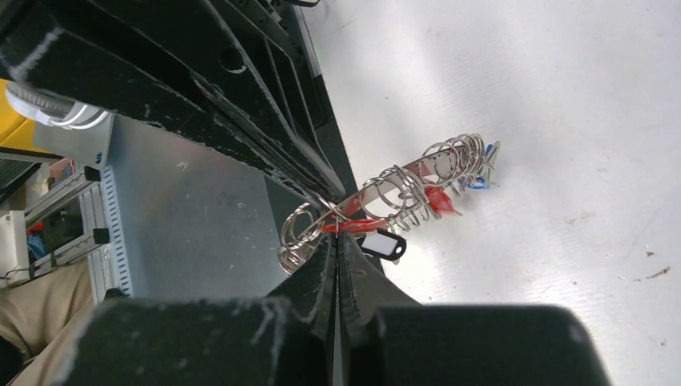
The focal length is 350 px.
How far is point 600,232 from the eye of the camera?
301 mm

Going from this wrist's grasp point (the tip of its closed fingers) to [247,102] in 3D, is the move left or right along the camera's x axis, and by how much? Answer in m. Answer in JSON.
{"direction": "left", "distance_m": 0.033}

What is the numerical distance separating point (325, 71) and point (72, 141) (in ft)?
1.866

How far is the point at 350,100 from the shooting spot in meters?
0.423

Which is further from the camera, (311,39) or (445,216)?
(311,39)

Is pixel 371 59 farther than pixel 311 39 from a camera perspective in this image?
No

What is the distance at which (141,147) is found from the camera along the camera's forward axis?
0.607 m

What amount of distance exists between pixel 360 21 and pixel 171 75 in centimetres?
36.3

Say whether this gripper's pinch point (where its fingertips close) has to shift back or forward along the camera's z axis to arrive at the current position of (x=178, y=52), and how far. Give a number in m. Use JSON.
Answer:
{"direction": "back", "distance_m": 0.044}

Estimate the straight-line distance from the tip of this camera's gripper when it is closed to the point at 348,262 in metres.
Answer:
0.045

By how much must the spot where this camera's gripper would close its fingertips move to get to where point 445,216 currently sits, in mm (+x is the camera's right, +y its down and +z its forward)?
(110, 4, 214)

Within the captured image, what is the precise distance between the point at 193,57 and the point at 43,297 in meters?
0.869

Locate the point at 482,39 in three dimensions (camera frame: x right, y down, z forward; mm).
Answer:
(146, -161, 356)

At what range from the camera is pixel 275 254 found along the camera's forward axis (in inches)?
18.18

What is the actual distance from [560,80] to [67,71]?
368mm

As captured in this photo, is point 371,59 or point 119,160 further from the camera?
point 119,160

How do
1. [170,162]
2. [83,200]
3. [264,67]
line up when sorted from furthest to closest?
[83,200] → [170,162] → [264,67]

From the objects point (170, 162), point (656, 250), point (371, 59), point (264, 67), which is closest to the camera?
point (264, 67)

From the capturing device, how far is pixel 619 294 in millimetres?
292

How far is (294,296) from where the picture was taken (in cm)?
8.0

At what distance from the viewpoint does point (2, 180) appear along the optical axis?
2422mm

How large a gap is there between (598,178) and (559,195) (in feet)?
0.110

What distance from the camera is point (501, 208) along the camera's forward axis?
0.338 m

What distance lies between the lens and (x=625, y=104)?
297mm

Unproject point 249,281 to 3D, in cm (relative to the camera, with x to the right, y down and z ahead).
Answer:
(-12.7, 11.8, 47.9)

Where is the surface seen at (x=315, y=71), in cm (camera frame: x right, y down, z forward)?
(-3.4, -16.0, 44.9)

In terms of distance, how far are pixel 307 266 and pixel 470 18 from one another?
36.4cm
